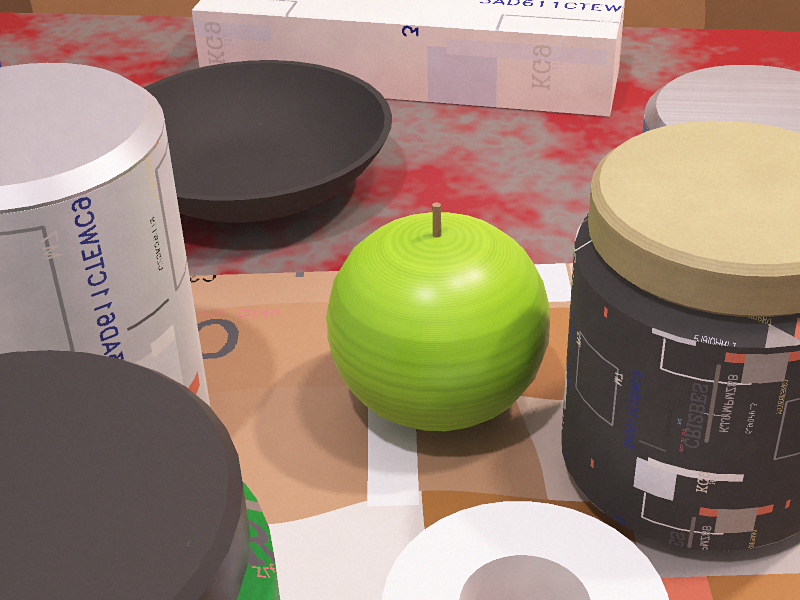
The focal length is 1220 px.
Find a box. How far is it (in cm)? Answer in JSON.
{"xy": [435, 47], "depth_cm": 53.0}
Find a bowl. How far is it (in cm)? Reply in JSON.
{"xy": [267, 136], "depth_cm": 51.7}
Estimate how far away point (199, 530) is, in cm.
18.0
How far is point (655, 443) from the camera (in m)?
0.309
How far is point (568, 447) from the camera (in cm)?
34.5
